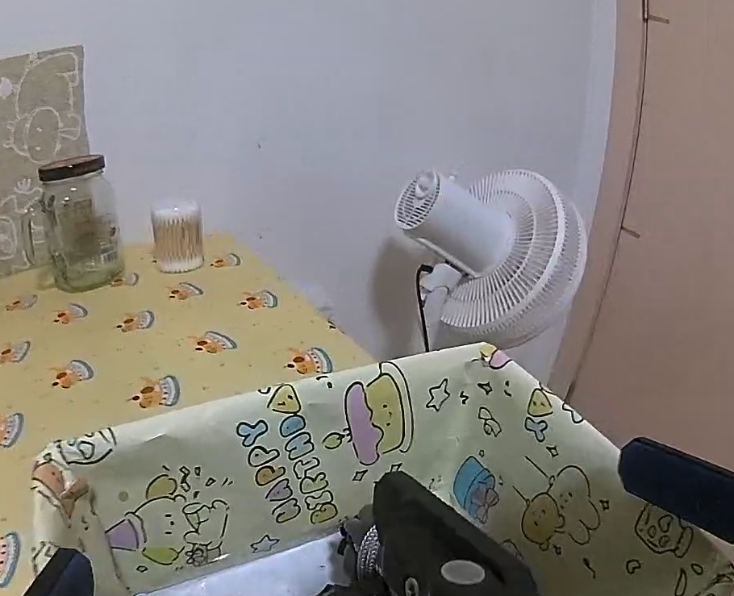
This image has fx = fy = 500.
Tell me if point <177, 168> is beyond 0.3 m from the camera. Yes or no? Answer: yes
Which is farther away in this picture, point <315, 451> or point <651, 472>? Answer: point <315, 451>
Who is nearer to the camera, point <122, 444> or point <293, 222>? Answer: point <122, 444>
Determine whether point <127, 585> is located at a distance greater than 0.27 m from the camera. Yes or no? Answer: no
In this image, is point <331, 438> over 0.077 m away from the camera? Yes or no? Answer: yes
